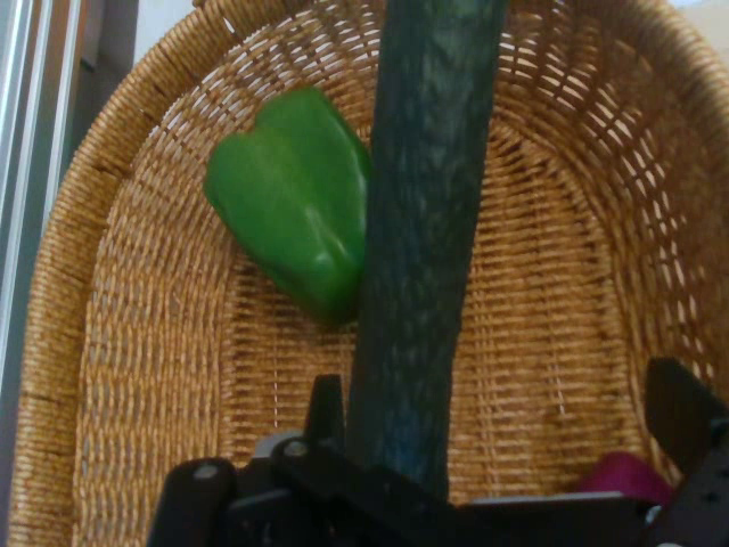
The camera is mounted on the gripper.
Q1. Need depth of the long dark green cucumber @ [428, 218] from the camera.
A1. 21.3cm

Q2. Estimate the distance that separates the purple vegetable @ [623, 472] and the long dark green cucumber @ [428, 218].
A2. 9.7cm

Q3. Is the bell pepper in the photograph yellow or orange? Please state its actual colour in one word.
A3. Green

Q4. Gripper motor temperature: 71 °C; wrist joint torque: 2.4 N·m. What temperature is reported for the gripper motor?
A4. The reported gripper motor temperature is 71 °C.

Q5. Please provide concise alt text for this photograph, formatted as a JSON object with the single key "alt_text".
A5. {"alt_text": "A robotic gripper above a basket containing vegetables."}

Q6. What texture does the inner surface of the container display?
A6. The inner surface displays a woven texture of interlaced strands.

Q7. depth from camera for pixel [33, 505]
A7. 25.6cm

